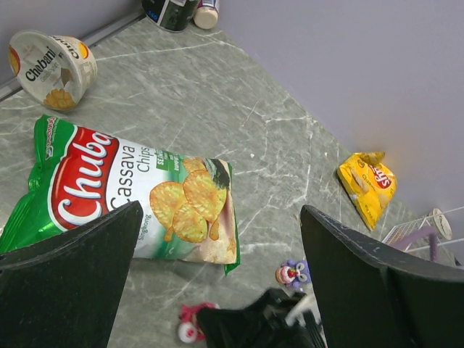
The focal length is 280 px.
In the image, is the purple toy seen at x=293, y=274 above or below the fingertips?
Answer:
below
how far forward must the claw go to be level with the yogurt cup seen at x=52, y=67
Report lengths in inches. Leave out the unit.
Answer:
9.2
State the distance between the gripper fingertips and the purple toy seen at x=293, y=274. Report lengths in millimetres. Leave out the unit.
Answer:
349
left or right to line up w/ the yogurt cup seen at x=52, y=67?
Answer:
left
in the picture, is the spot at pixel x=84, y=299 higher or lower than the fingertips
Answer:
lower
